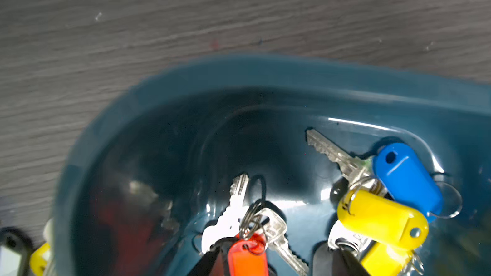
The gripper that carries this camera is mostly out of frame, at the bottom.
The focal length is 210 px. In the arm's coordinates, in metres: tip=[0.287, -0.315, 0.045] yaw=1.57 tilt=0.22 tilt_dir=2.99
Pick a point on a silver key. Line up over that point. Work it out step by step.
Silver key: at (275, 229)
Going straight down, the gripper lands at: (270, 228)
Gap right in the picture ~ 0.003 m
Gap up in the picture ~ -0.001 m
Picture right, in the arm's axes = (cos(yaw), sin(yaw)) = (cos(1.57), sin(1.57)) = (0.001, 1.000)
Picture up, in the arm's axes = (-sin(yaw), cos(yaw)) = (-1.000, 0.001)
Move = gap right * picture right + gap up * picture up = 0.003 * (0.001, 1.000) + (-0.001) * (-1.000, 0.001) = (0.001, 0.003) m
Goal = tip + move = (0.287, -0.315) + (0.001, 0.003) = (0.288, -0.312) m
Distance to move = sqrt(0.001**2 + 0.003**2) = 0.003 m
Lined up before moving (within 0.02 m)? 0.003 < 0.02, so yes
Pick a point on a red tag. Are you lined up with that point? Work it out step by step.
Red tag: at (248, 265)
Going straight down, the gripper lands at: (270, 228)
Gap right in the picture ~ -0.012 m
Gap up in the picture ~ -0.017 m
Picture right, in the arm's axes = (cos(yaw), sin(yaw)) = (cos(1.57), sin(1.57)) = (0.001, 1.000)
Picture up, in the arm's axes = (-sin(yaw), cos(yaw)) = (-1.000, 0.001)
Move = gap right * picture right + gap up * picture up = -0.012 * (0.001, 1.000) + (-0.017) * (-1.000, 0.001) = (0.017, -0.012) m
Goal = tip + move = (0.287, -0.315) + (0.017, -0.012) = (0.304, -0.327) m
Distance to move = sqrt(0.017**2 + (-0.012)**2) = 0.021 m
Lined up (within 0.02 m)? 0.021 >= 0.02, so no
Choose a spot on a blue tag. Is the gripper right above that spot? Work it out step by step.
Blue tag: at (410, 185)
Going straight down, the gripper lands at: (270, 228)
Gap right in the picture ~ 0.070 m
Gap up in the picture ~ 0.028 m
Picture right, in the arm's axes = (cos(yaw), sin(yaw)) = (cos(1.57), sin(1.57)) = (0.001, 1.000)
Picture up, in the arm's axes = (-sin(yaw), cos(yaw)) = (-1.000, 0.001)
Move = gap right * picture right + gap up * picture up = 0.070 * (0.001, 1.000) + 0.028 * (-1.000, 0.001) = (-0.028, 0.070) m
Goal = tip + move = (0.287, -0.315) + (-0.028, 0.070) = (0.259, -0.245) m
Distance to move = sqrt((-0.028)**2 + 0.070**2) = 0.075 m
Lined up (within 0.02 m)? 0.075 >= 0.02, so no
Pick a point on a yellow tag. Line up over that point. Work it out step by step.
Yellow tag: at (373, 216)
Going straight down, the gripper lands at: (270, 228)
Gap right in the picture ~ 0.051 m
Gap up in the picture ~ 0.015 m
Picture right, in the arm's axes = (cos(yaw), sin(yaw)) = (cos(1.57), sin(1.57)) = (0.001, 1.000)
Picture up, in the arm's axes = (-sin(yaw), cos(yaw)) = (-1.000, 0.001)
Move = gap right * picture right + gap up * picture up = 0.051 * (0.001, 1.000) + 0.015 * (-1.000, 0.001) = (-0.015, 0.051) m
Goal = tip + move = (0.287, -0.315) + (-0.015, 0.051) = (0.272, -0.264) m
Distance to move = sqrt((-0.015)**2 + 0.051**2) = 0.053 m
Lined up before moving (within 0.02 m)? 0.053 >= 0.02, so no
